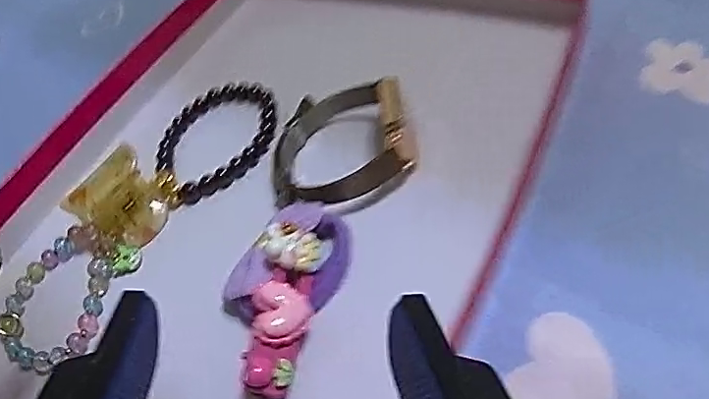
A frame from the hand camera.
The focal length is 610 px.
Depth to the yellow charm at (120, 201), please.

About 249 mm.

width of the yellow charm at (120, 201)?

About 38 mm.

